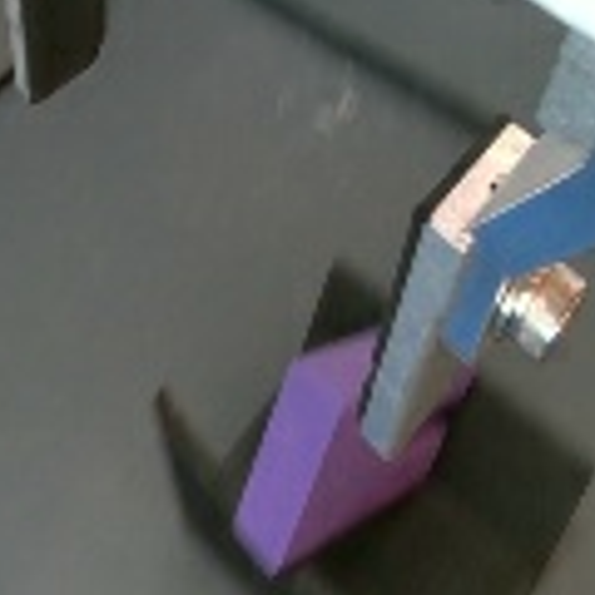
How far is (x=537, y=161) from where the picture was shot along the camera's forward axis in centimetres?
10.3

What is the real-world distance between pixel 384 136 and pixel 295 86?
0.193ft

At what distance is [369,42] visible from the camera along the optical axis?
45.7 cm

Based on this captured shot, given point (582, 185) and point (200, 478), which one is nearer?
point (582, 185)

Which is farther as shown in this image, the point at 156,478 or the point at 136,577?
the point at 156,478

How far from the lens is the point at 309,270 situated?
0.40 meters

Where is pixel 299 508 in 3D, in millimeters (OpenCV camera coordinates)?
(0, 49, 243)

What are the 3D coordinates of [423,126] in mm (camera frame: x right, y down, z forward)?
(66, -68, 440)

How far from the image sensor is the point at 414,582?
31.1 cm

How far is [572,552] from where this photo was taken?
12.74 inches

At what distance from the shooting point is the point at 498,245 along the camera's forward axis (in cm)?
10.5

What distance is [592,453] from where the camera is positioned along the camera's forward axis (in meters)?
0.34

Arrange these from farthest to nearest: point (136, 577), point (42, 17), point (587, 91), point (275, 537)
point (136, 577), point (275, 537), point (42, 17), point (587, 91)

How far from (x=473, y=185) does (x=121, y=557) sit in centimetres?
25.1

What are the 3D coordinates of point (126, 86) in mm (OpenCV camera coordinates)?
(-104, -96, 468)

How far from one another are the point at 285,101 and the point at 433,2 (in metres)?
0.09

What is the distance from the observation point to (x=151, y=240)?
40.9 cm

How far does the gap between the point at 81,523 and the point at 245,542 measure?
9.4cm

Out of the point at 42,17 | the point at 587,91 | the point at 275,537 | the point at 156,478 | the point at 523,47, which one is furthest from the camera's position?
the point at 523,47

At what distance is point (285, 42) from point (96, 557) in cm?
26.4

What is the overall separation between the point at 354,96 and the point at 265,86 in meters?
0.05

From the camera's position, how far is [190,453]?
274mm

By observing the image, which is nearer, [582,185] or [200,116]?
[582,185]
